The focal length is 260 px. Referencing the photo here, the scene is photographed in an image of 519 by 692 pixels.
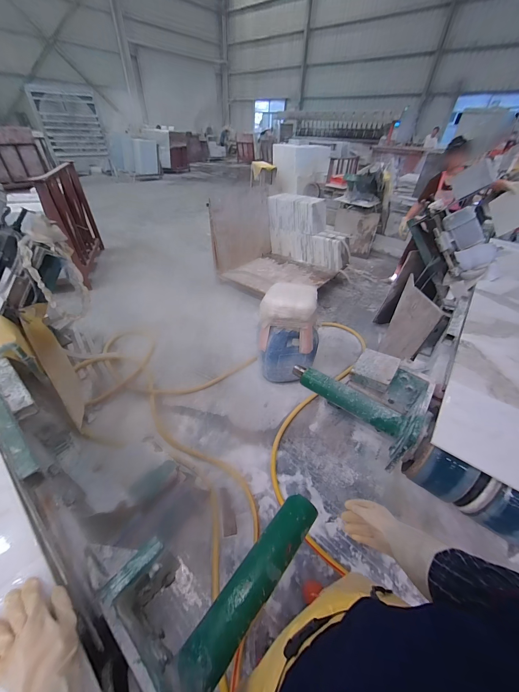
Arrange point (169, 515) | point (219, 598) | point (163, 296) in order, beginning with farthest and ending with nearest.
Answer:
point (163, 296)
point (169, 515)
point (219, 598)

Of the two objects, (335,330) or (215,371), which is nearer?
(215,371)

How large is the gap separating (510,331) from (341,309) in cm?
153.3

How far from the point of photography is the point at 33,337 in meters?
1.101

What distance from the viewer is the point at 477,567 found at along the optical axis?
0.328 metres

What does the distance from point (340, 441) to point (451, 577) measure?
123.9 cm

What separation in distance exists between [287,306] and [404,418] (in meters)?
0.823

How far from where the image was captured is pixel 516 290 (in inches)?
53.54

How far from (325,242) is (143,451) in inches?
96.09

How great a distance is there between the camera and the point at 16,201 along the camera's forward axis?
200.3 centimetres

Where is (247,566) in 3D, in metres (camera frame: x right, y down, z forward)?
(-0.029, 0.514, 0.596)

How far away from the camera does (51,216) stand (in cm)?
212.5

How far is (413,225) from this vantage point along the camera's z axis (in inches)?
64.46

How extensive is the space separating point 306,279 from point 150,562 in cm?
237.6

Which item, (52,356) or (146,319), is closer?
(52,356)

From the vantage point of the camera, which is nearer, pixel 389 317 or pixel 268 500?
pixel 268 500

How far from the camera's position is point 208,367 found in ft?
6.335

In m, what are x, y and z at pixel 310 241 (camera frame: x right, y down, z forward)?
(0.541, -1.099, 2.684)

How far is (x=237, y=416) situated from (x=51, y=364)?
1.009 meters

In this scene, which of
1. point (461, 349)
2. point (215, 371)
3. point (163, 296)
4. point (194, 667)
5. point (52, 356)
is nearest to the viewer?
point (194, 667)

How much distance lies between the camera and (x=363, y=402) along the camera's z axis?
935mm

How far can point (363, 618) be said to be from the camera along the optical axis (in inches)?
12.46

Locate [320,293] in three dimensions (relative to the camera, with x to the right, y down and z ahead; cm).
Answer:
(65.5, -56.9, 274.5)
